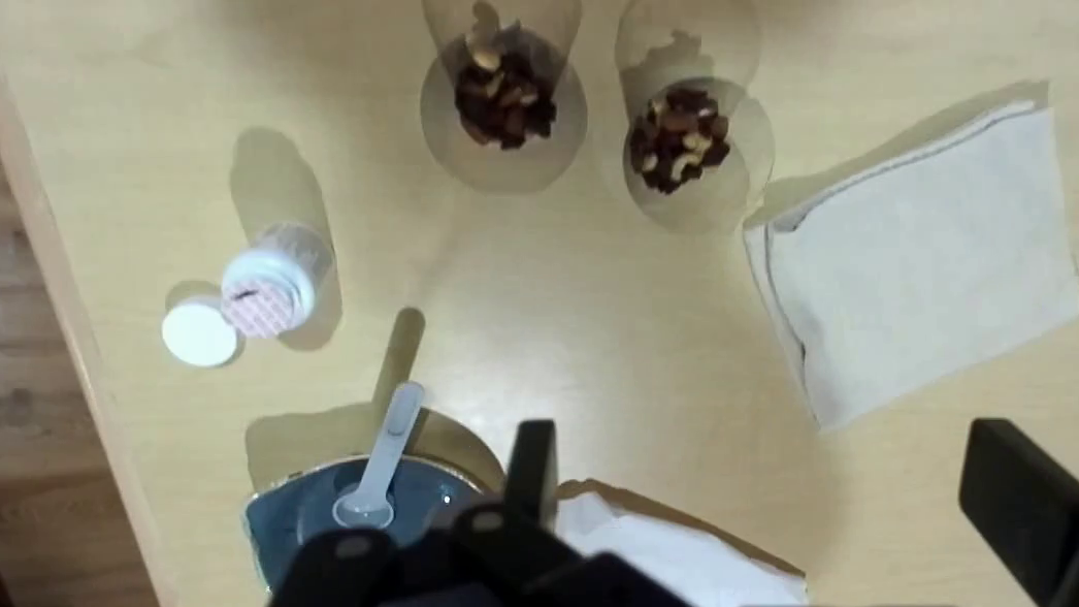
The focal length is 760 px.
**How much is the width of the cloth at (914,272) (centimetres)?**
Maybe 22.0 centimetres.

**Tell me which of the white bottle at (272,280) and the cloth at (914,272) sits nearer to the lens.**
The white bottle is closer.

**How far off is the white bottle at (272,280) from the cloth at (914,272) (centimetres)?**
The distance is about 42.4 centimetres.

